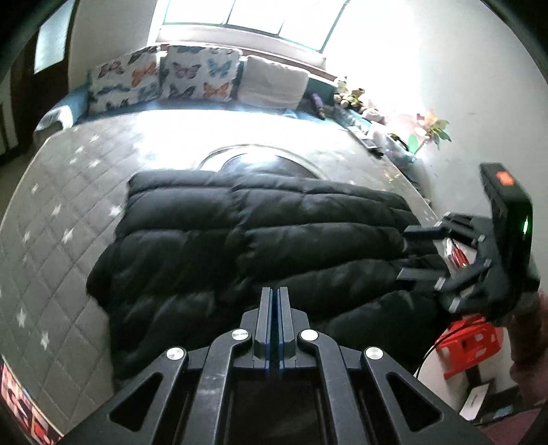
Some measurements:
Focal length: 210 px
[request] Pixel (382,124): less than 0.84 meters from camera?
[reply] No.
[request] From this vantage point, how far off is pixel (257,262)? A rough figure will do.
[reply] 0.2 meters.
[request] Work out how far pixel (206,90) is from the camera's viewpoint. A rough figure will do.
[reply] 1.3 meters.
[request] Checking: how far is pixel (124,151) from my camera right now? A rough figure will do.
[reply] 0.3 meters.
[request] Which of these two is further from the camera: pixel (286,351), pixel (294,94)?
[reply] Pixel (294,94).
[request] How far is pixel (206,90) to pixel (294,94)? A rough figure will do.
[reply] 0.8 meters.
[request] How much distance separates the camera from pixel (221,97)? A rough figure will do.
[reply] 1.4 meters.
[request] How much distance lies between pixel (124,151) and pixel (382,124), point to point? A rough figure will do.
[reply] 2.1 meters.
